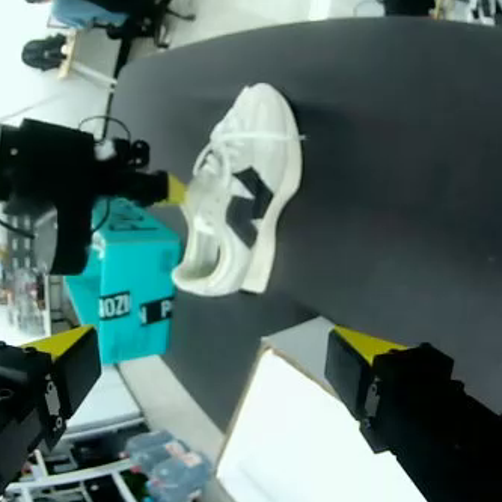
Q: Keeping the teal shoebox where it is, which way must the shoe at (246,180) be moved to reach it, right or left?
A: left
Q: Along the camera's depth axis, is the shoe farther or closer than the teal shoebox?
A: closer
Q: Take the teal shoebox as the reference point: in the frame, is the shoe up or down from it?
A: up
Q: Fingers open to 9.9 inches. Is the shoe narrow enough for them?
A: yep
